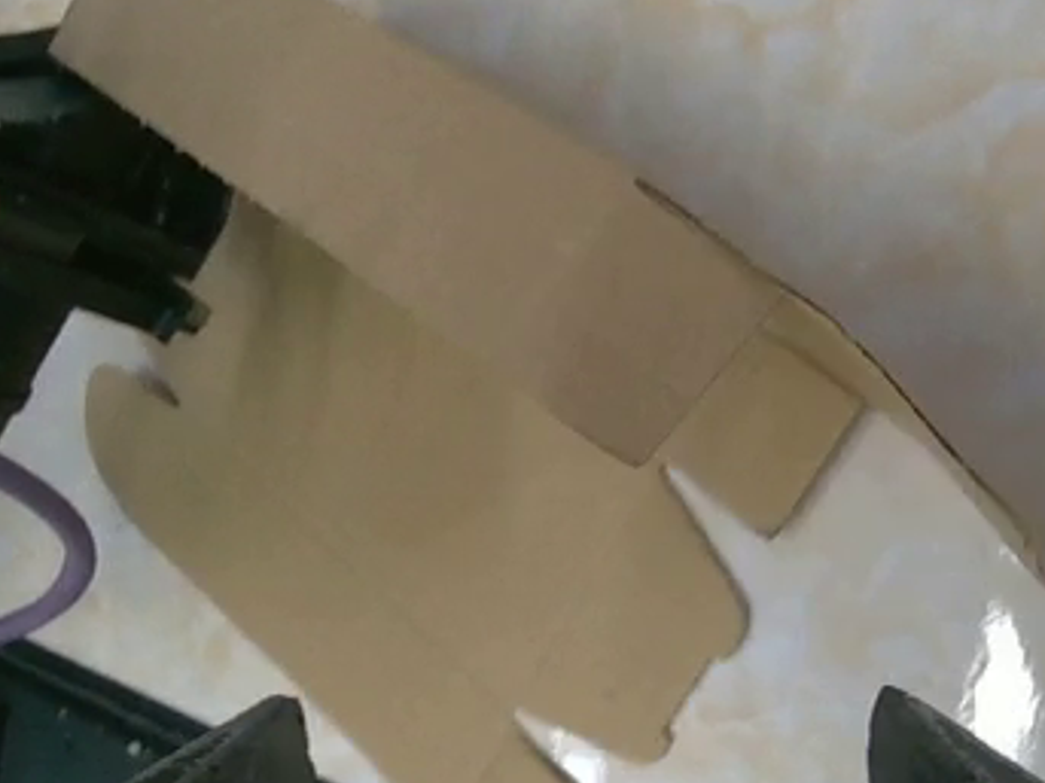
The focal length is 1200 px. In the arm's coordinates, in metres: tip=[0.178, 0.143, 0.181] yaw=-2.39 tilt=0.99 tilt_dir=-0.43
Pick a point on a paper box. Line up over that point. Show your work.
Paper box: at (409, 452)
Spot straight below the gripper: (942, 644)
Gap right in the image ~ -0.170 m
Gap up in the image ~ 0.056 m
Image right, in the arm's axes = (cos(yaw), sin(yaw)) = (cos(-2.39), sin(-2.39)) = (-0.731, -0.683)
Image up, in the arm's axes = (-sin(yaw), cos(yaw)) = (0.683, -0.731)
Move = gap right * image right + gap up * image up = -0.170 * (-0.731, -0.683) + 0.056 * (0.683, -0.731) = (0.163, 0.075) m
Goal = tip + move = (0.178, 0.143) + (0.163, 0.075) = (0.341, 0.218) m
Distance to move = sqrt(0.163**2 + 0.075**2) = 0.179 m
Lined up already (within 0.02 m)? 0.179 >= 0.02, so no
